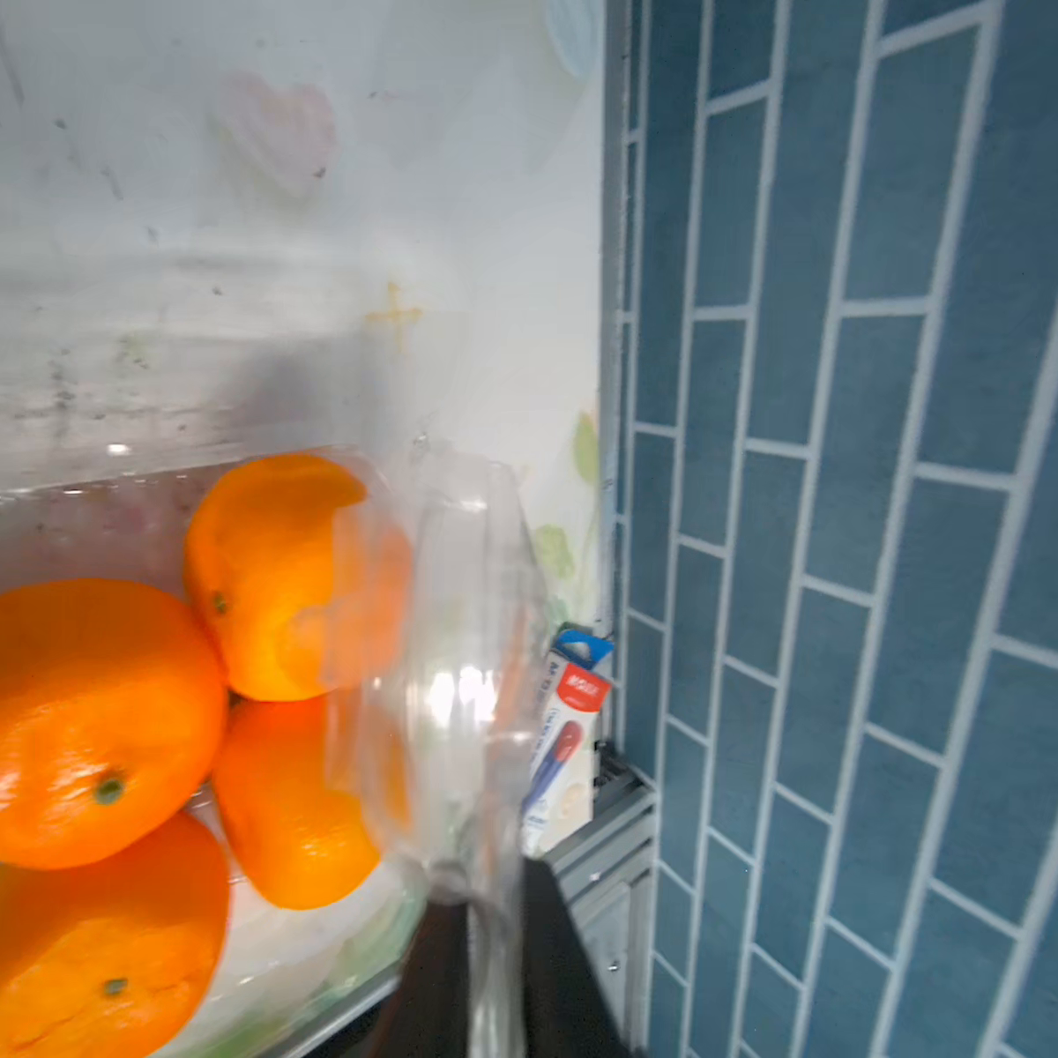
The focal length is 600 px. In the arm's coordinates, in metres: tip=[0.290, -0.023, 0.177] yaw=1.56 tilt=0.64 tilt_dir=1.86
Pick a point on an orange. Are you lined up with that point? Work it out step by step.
Orange: at (70, 703)
Spot straight below the gripper: (285, 647)
Gap right in the picture ≈ -0.052 m
Gap up in the picture ≈ -0.004 m
Picture right, in the arm's axes = (cos(yaw), sin(yaw)) = (cos(1.56), sin(1.56)) = (0.011, 1.000)
Picture up, in the arm's axes = (-sin(yaw), cos(yaw)) = (-1.000, 0.011)
Move = gap right × picture right + gap up × picture up = -0.052 × (0.011, 1.000) + (-0.004) × (-1.000, 0.011) = (0.003, -0.052) m
Target = tip + move = (0.290, -0.023) + (0.003, -0.052) = (0.293, -0.075) m
Distance to move = √(0.003² + (-0.052)²) = 0.052 m
Lined up (within 0.02 m)? 0.052 ≥ 0.02, so no
